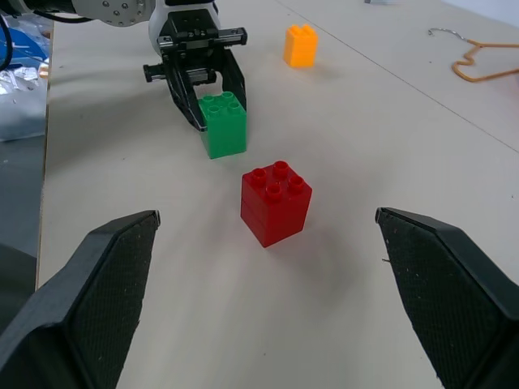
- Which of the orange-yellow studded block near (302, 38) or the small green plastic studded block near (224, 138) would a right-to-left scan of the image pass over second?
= the small green plastic studded block
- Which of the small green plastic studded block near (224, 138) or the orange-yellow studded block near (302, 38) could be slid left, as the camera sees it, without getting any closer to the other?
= the small green plastic studded block
